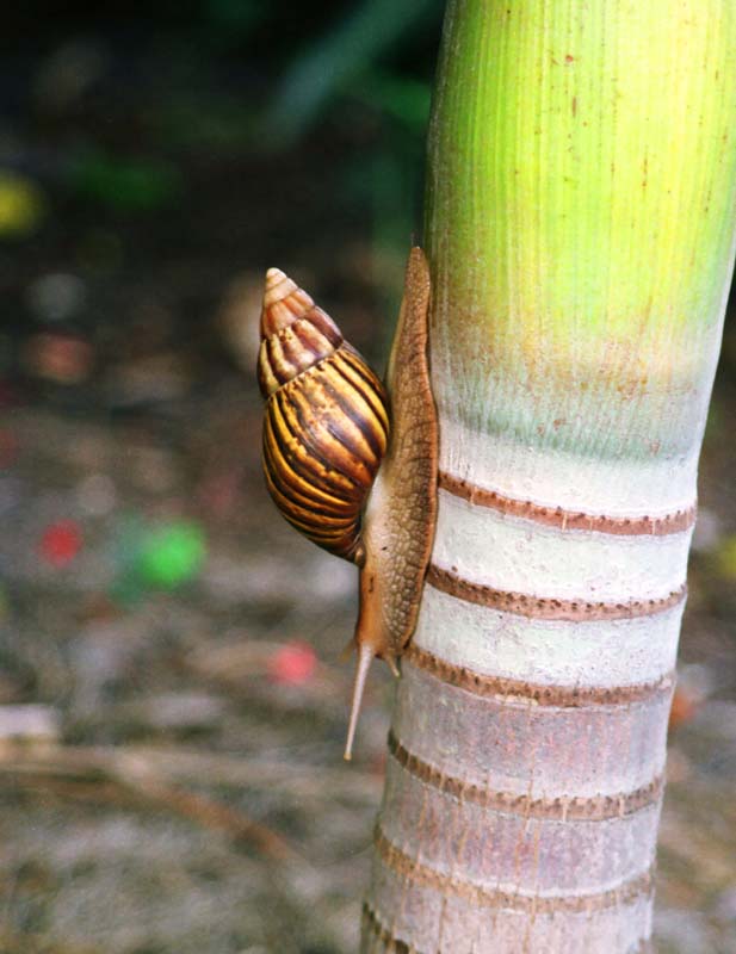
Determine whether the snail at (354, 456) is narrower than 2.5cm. no
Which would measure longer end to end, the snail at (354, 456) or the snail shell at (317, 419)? snail
